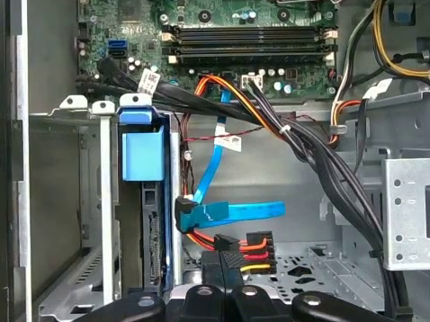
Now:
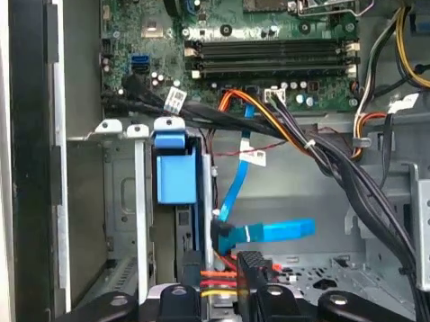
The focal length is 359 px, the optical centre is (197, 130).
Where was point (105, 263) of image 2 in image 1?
[79, 250]
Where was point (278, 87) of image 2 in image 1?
[255, 74]
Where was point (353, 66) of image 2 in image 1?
[331, 53]
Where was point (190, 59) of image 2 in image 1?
[167, 44]
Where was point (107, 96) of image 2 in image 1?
[82, 80]
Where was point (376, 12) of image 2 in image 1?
[355, 0]
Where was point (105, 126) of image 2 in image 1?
[70, 102]
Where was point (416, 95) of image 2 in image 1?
[390, 80]
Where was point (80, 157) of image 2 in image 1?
[52, 140]
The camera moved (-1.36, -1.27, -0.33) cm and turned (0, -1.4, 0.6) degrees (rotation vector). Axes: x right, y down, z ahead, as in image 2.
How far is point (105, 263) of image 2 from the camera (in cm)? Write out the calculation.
Same point in image 1: (79, 250)
Lens distortion: small
Without the rotation = (79, 250) rotated by (0, 1.4, -0.6) degrees = (90, 250)
Shift in x = 90 − 105 = -15 px
Pixels from centre = 90 − 197 = -107 px
Depth = (focal length × move right − pixels from centre × move ahead) / shift = (359 × (-1.36) − (-107) × (-0.33)) / (-15) = (-488.24 − 35.31) / (-15) = -523.55 / (-15) = 34.9 cm
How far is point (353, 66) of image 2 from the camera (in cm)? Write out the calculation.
Same point in image 1: (331, 53)
Lens distortion: small
Without the rotation = (331, 53) rotated by (0, 1.4, -0.6) degrees = (340, 51)
Shift in y = 51 − 66 = -15 px
Pixels from centre = 51 − 130 = -79 px
Depth = (focal length × move down − pixels from centre × move ahead) / shift = (359 × (-1.27) − (-79) × (-0.33)) / (-15) = (-455.93 − 26.07) / (-15) = -482 / (-15) = 32.1 cm
